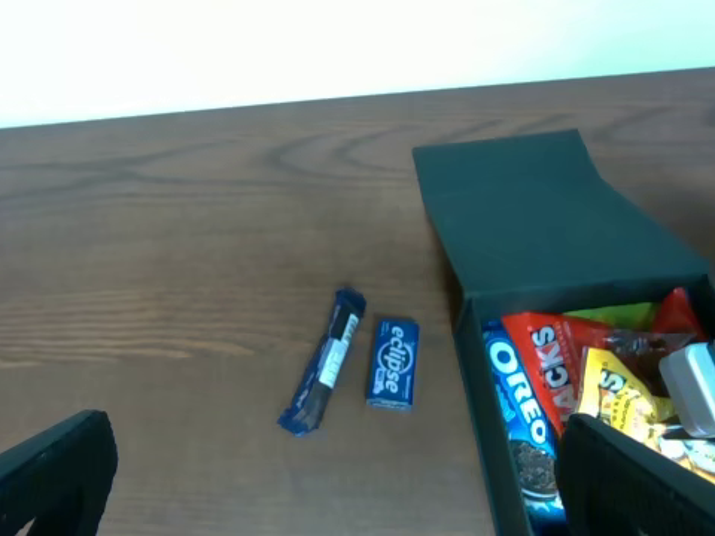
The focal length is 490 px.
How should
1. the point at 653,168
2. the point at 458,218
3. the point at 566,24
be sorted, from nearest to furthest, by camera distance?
1. the point at 458,218
2. the point at 653,168
3. the point at 566,24

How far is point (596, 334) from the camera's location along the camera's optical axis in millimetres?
397

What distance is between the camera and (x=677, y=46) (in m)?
0.640

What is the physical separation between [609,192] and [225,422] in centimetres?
46.4

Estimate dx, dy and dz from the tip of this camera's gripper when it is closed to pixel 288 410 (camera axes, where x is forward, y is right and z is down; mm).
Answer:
(319, -54, 89)

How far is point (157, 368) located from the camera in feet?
1.515

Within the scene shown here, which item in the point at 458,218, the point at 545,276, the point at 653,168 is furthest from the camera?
the point at 653,168

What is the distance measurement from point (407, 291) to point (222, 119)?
0.348 metres

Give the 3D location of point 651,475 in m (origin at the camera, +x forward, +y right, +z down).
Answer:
(0.071, 0.042, 0.030)

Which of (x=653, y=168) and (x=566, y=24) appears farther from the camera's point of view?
(x=566, y=24)

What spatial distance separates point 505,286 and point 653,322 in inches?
4.98

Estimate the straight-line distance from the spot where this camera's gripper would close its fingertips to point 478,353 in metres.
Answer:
0.314

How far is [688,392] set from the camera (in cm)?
29.2

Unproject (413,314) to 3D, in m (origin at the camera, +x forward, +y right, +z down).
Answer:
(0.482, 0.054, 0.046)

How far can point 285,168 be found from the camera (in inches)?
23.02

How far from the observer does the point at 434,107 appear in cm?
62.7

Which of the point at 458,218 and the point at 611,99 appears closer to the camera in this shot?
the point at 458,218

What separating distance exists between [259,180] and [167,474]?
1.092 feet

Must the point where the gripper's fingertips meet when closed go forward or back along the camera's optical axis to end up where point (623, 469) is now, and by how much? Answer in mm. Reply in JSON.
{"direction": "back", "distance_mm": 19}

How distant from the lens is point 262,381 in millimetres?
452

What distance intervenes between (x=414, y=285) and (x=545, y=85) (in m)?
0.344

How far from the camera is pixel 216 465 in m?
0.416

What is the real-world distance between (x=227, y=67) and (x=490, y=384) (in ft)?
1.667

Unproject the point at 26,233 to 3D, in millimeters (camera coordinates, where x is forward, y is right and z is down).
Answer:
(553, -396, -42)

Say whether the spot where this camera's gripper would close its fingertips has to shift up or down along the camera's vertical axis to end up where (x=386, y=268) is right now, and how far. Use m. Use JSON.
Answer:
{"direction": "up", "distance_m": 0.033}

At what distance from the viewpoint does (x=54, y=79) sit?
2.021 ft

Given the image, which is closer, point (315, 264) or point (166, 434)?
point (166, 434)
